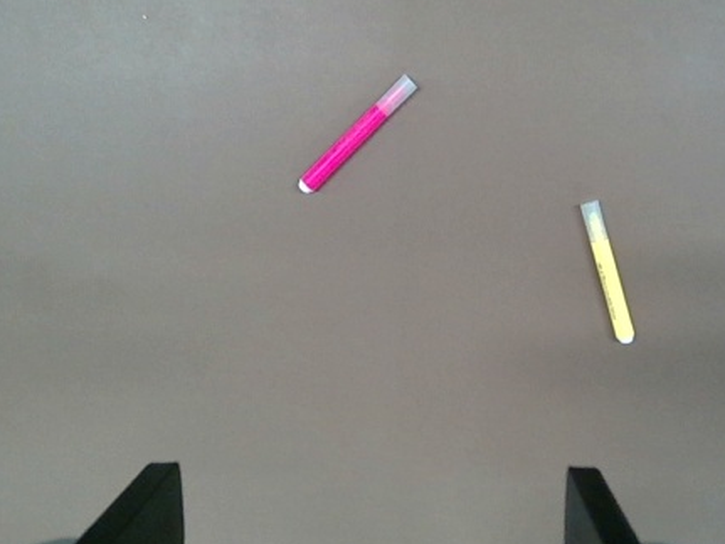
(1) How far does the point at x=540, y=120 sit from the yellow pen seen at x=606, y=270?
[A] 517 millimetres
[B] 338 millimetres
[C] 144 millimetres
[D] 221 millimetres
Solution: [C] 144 millimetres
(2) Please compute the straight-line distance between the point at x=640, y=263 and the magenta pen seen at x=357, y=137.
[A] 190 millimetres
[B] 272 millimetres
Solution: [B] 272 millimetres
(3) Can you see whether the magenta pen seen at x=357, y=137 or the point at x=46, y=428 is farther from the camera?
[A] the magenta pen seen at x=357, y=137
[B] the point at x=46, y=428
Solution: [B] the point at x=46, y=428
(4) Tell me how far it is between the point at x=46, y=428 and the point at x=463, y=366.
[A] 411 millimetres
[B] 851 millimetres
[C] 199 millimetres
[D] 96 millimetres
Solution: [A] 411 millimetres
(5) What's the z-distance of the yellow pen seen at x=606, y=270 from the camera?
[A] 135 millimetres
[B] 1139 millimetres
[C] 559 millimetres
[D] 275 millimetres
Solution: [C] 559 millimetres
